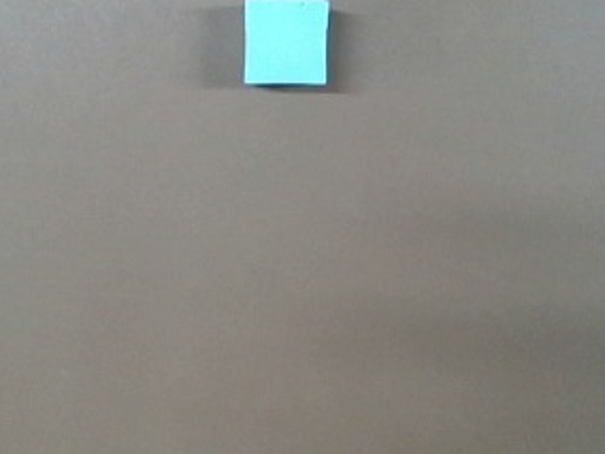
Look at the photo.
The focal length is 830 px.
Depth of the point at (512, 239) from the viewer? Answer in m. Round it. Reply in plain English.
Looking through the camera, the point at (512, 239) is about 0.68 metres away.
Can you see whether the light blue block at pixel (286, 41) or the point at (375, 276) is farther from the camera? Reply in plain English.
Comparing the light blue block at pixel (286, 41) with the point at (375, 276), the object at greater depth is the point at (375, 276).
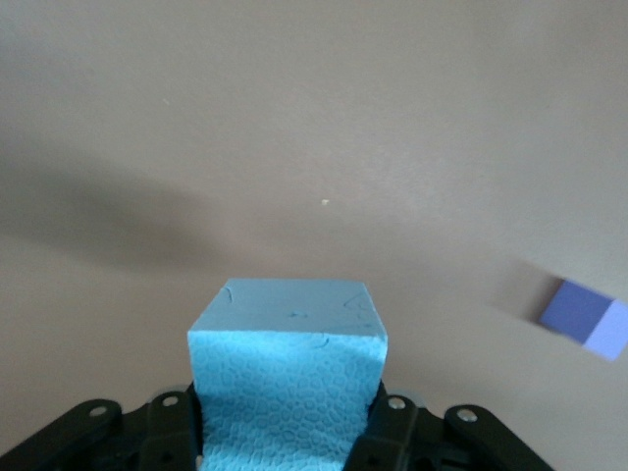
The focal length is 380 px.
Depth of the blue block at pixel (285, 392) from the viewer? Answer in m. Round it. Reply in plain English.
Looking through the camera, the blue block at pixel (285, 392) is about 0.12 metres away.
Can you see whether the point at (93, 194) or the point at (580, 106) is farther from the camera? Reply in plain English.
Comparing the point at (93, 194) with the point at (580, 106), the object at greater depth is the point at (580, 106).
